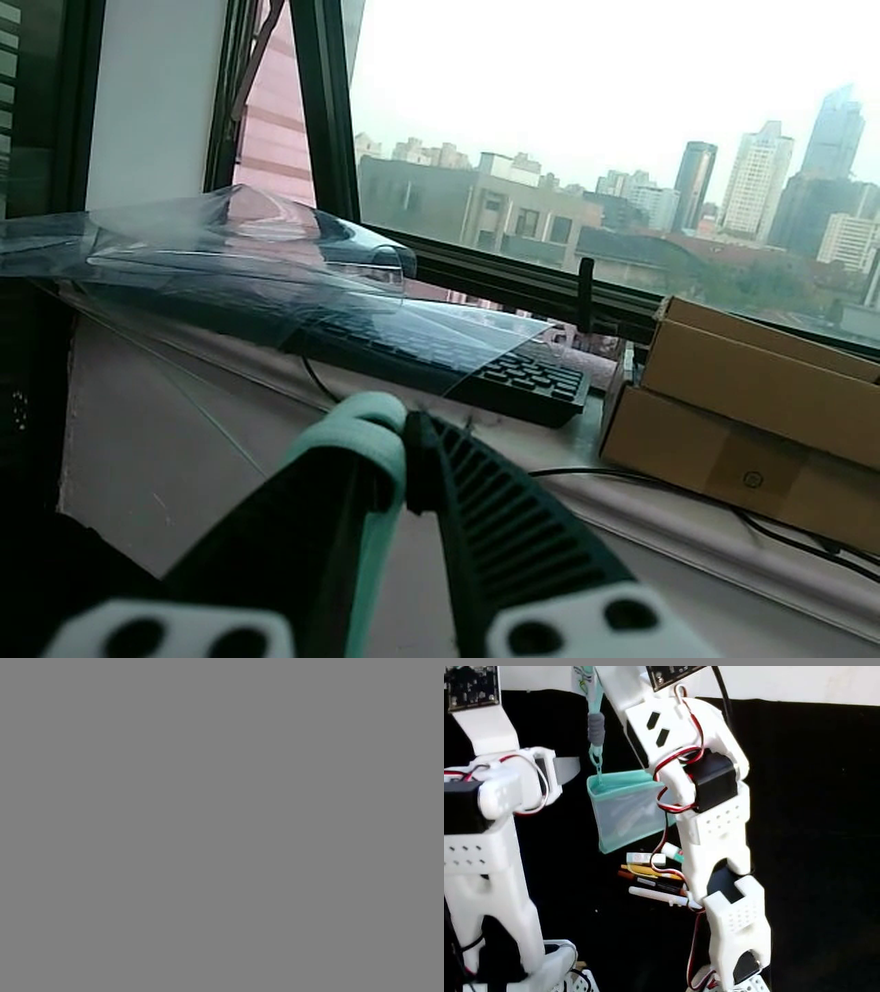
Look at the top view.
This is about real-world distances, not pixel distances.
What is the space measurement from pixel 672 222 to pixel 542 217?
122 mm

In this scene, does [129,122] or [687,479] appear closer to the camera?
[687,479]

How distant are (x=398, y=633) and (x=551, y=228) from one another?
39.5 cm

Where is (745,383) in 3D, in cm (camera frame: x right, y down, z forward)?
(15.1, 3.1, 30.7)

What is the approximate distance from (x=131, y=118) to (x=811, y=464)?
58.7 centimetres

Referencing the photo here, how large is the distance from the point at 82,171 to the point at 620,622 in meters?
0.60

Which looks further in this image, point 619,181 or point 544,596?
point 619,181

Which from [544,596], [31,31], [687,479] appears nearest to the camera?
[544,596]

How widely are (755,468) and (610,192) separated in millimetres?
349

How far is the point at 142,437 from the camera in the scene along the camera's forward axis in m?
0.51

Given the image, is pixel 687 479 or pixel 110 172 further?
pixel 110 172

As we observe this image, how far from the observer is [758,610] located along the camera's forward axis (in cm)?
32.6

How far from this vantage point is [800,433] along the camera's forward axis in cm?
30.6

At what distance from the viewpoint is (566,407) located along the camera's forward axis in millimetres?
391

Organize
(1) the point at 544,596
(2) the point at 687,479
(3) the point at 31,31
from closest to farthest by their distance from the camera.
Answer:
(1) the point at 544,596 < (2) the point at 687,479 < (3) the point at 31,31

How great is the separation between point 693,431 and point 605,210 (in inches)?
13.10

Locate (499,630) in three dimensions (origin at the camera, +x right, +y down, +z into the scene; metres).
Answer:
(0.008, 0.038, 0.076)

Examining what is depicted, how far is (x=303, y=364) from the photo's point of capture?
1.446ft

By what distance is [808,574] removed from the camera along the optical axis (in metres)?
0.30

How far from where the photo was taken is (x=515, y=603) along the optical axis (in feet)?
0.27

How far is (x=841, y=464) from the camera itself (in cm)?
30.6

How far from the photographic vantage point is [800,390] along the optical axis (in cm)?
30.1

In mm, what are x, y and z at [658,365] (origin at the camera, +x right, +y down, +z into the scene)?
(111, 22, 315)
